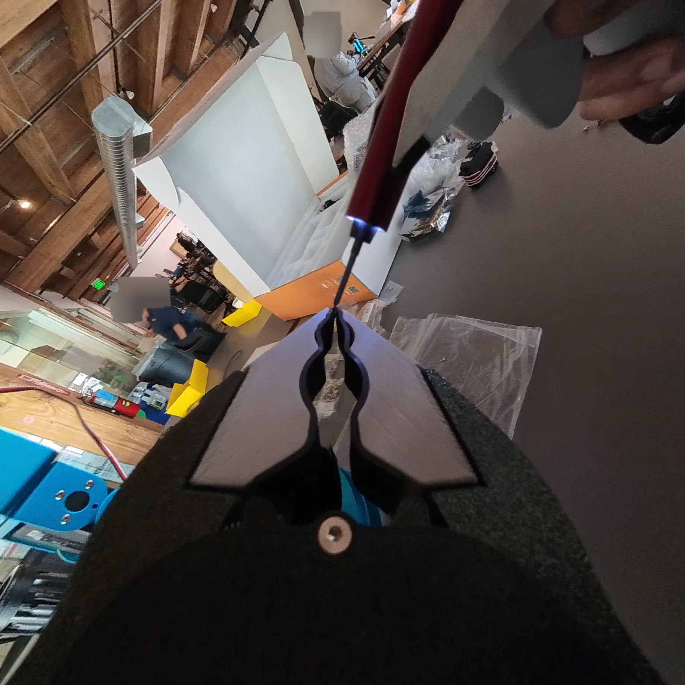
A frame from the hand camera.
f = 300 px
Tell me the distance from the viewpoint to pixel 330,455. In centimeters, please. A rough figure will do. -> 32 cm.
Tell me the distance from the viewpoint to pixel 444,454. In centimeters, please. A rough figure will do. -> 7 cm.
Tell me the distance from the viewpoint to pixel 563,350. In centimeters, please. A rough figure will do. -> 23 cm.
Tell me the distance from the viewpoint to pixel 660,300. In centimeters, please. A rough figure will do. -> 21 cm.
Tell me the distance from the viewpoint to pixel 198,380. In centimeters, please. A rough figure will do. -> 168 cm.
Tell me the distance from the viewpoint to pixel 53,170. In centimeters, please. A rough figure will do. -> 424 cm.
